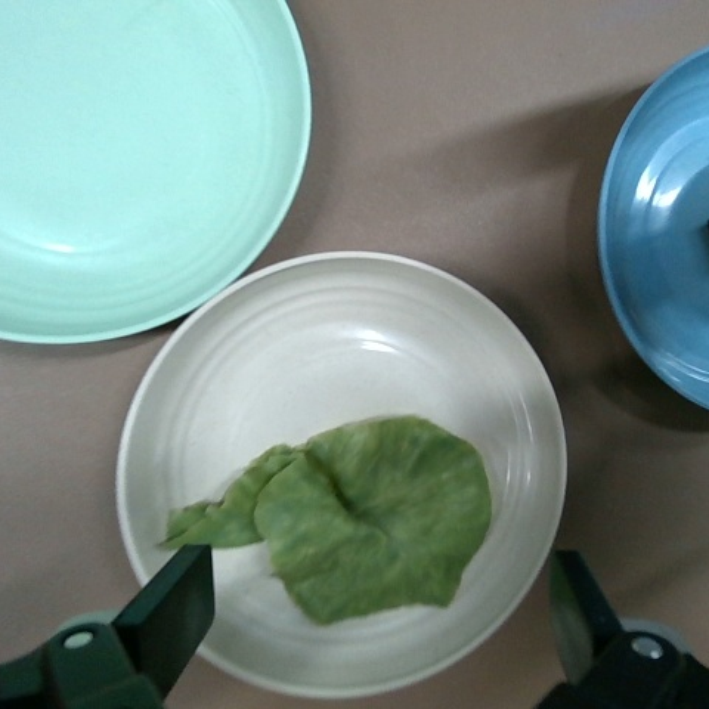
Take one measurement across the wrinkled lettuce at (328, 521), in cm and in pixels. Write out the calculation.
Physical span ≈ 8.8 cm
Edge pixels: (315, 436), (344, 618)
Apparent span = √((344 - 315)² + (618 - 436)²) = 184 px
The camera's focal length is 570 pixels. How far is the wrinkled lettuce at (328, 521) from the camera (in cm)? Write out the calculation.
Distance = focal length × physical span / apparent span = 570 × 8.8 / 184 = 27.3 cm
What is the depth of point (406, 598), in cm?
27.2
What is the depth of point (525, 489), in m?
0.280
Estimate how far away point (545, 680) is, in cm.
30.1
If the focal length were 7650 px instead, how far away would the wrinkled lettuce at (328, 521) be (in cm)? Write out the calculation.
Distance = focal length × physical span / apparent span = 7650 × 8.8 / 184 = 365.9 cm
